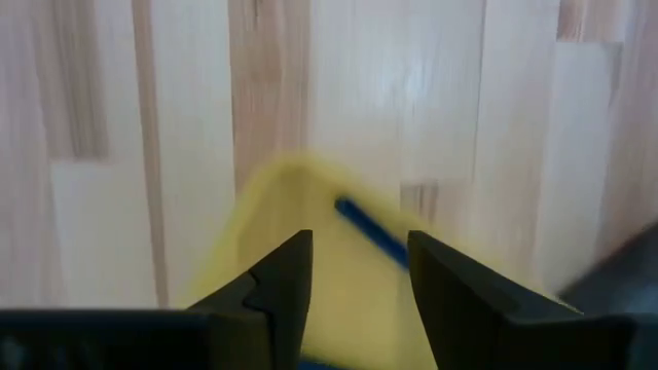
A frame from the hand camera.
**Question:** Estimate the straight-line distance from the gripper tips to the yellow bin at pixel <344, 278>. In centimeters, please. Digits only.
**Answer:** 8.8

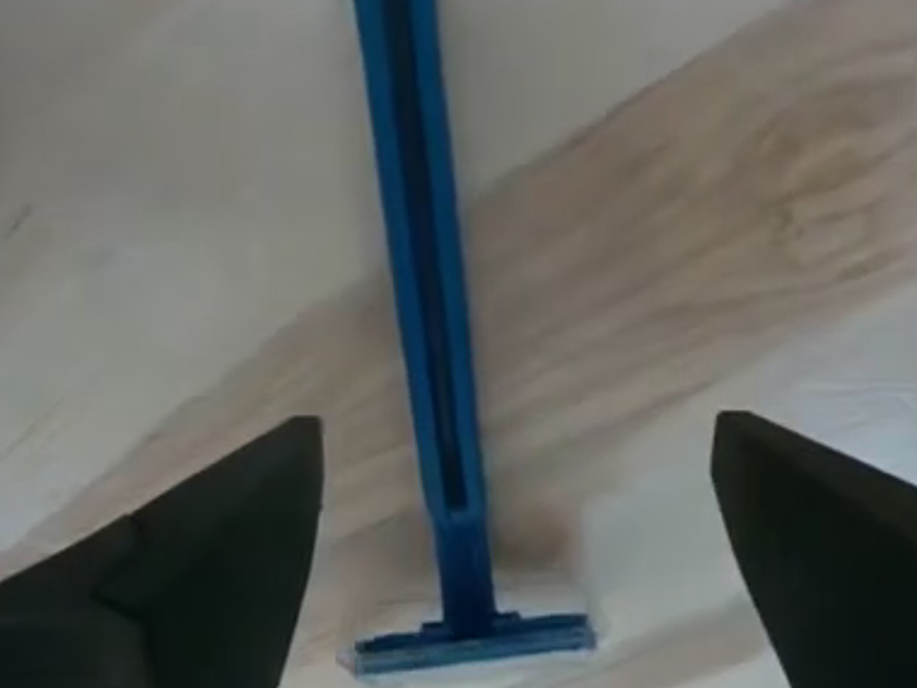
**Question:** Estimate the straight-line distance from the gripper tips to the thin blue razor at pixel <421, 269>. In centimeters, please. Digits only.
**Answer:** 2.8

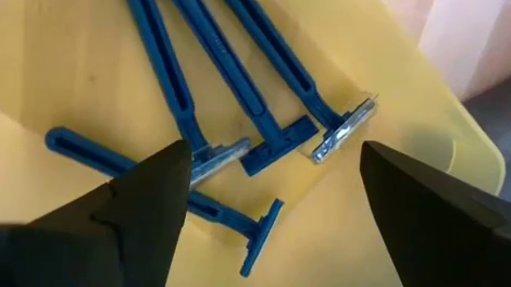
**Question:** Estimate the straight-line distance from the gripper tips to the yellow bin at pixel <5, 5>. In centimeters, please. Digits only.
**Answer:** 11.3

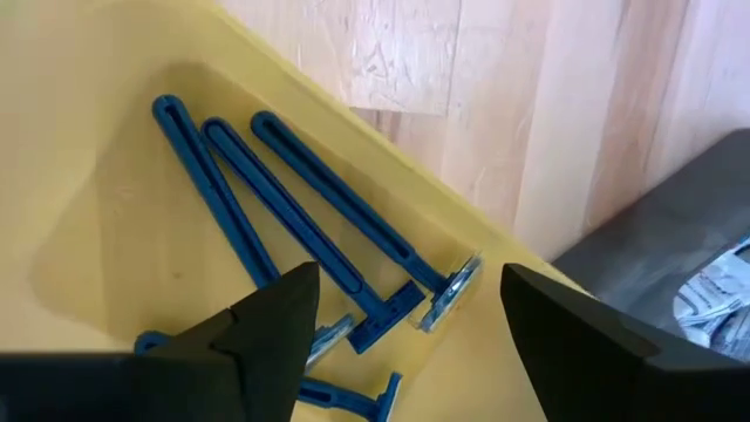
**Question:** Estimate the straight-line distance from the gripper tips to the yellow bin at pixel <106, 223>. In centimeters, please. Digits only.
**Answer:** 11.5

